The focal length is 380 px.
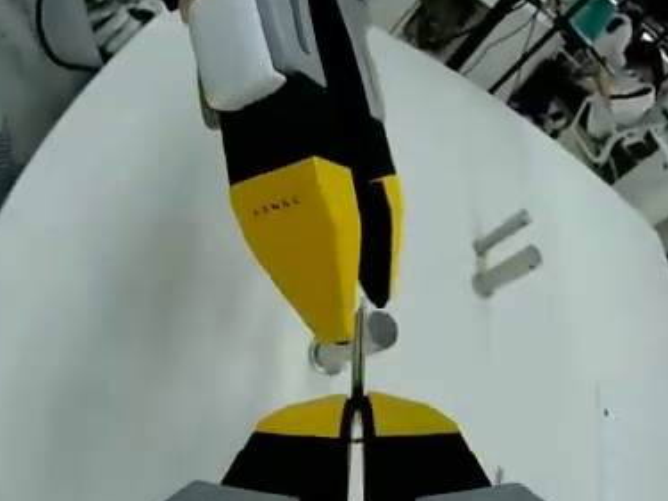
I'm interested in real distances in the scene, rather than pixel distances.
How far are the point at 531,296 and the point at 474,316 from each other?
9.8 centimetres

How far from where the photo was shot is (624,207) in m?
0.662

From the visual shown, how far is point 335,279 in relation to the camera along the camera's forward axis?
0.094 metres

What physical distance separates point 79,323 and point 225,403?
0.092 m

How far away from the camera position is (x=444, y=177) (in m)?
0.369

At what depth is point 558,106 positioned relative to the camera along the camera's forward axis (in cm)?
181.3

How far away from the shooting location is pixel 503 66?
1.710 m

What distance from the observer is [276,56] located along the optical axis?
0.255 feet

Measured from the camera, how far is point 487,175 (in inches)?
16.15

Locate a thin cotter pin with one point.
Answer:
(358,369)

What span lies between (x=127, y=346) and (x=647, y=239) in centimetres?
99.5

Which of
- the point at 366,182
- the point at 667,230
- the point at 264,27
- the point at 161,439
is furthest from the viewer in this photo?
the point at 667,230

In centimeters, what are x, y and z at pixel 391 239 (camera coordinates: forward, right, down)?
(12.7, 1.9, -0.4)

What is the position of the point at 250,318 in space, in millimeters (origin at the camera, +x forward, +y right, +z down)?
(218, -50, 40)

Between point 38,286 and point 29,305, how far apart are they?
13 millimetres

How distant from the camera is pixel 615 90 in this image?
1.462m

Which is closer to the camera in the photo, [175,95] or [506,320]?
[175,95]

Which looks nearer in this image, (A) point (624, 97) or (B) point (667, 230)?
(A) point (624, 97)
